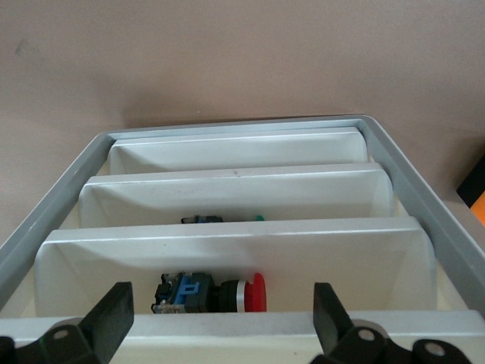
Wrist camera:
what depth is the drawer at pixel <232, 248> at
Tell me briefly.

The distance from the camera to the drawer at pixel <232, 248> is 209mm.

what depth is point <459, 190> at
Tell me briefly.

The distance from the camera to point <459, 190> is 354mm.

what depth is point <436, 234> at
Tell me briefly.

The distance from the camera to point <436, 234> is 187mm.

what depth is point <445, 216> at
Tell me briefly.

The distance from the camera to point <445, 216> is 187mm.

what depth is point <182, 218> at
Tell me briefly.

The distance from the camera to point <182, 218> is 290mm.

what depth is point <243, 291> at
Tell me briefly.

The distance from the camera to point <243, 291> is 213mm.

